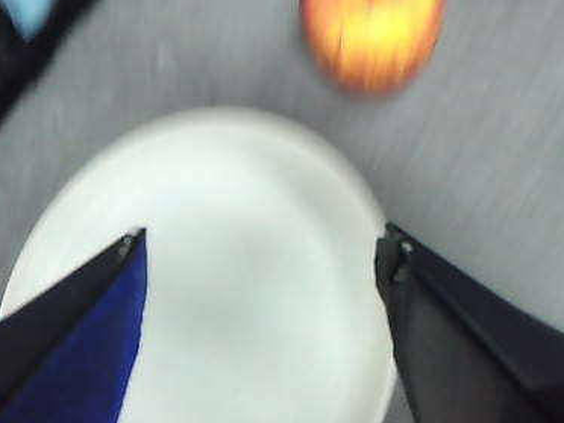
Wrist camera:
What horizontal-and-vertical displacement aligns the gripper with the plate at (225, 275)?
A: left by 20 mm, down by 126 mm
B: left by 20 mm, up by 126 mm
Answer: A
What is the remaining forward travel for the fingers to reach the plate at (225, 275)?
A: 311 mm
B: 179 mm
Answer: B
